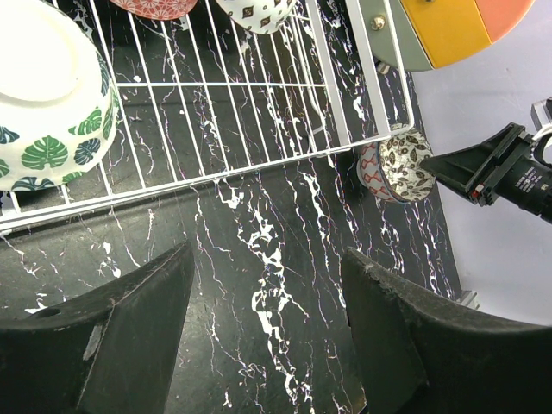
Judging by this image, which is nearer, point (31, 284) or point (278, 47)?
point (31, 284)

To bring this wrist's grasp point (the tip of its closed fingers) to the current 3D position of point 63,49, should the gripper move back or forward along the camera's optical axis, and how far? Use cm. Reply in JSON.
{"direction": "forward", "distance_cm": 2.8}

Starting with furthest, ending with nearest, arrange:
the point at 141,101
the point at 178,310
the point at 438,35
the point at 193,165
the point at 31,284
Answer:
the point at 438,35 → the point at 193,165 → the point at 141,101 → the point at 31,284 → the point at 178,310

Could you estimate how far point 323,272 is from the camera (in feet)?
1.437

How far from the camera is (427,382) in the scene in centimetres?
6.6

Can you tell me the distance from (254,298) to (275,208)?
10.6cm

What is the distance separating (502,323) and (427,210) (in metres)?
0.654

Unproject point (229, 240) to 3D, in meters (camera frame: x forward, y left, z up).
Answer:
(0.348, 0.041, -0.032)

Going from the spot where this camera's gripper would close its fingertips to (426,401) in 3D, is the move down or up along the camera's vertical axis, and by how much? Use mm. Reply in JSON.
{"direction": "down", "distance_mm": 21}

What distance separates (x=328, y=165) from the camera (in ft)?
1.554

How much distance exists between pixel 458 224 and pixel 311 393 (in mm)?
543

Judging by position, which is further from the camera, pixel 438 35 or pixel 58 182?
pixel 438 35

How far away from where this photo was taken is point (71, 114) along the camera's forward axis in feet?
0.592

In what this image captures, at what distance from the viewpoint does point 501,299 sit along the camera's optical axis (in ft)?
2.388

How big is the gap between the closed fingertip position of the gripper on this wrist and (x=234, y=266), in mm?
206

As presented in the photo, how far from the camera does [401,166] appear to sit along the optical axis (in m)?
0.496

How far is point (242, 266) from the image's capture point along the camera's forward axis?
1.165ft

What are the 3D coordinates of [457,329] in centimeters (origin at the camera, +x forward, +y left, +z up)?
(5.7, -3.2, -2.0)

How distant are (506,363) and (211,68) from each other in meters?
0.372

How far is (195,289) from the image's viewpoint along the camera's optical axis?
0.316 m

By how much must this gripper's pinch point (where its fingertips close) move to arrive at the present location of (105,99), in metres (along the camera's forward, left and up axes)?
(0.052, 0.097, 0.085)

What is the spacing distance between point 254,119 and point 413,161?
251 millimetres

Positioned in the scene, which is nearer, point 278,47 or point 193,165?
point 193,165

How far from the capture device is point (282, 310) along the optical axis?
38.3cm

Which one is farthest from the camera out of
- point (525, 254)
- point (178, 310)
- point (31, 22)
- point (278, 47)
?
point (525, 254)

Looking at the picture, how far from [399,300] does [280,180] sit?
33.0 cm

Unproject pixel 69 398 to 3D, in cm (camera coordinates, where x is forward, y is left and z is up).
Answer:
(6.4, 3.8, -3.6)
